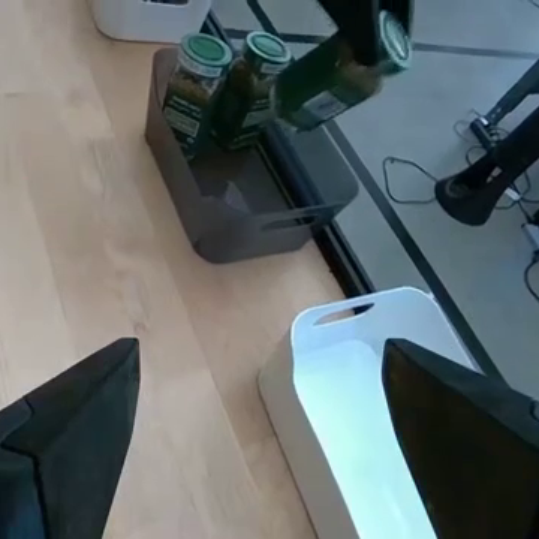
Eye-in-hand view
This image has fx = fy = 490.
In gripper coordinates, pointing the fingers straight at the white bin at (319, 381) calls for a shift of 76 millimeters right and 166 millimeters down.
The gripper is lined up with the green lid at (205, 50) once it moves 18 millimeters left and 87 millimeters up.
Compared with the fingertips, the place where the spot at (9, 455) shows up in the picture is lower.
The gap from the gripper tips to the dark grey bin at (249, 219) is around 278 millimeters.
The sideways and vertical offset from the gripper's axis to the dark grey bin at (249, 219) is 17 millimeters right and 39 millimeters down.
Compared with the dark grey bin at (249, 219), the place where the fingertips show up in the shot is lower.
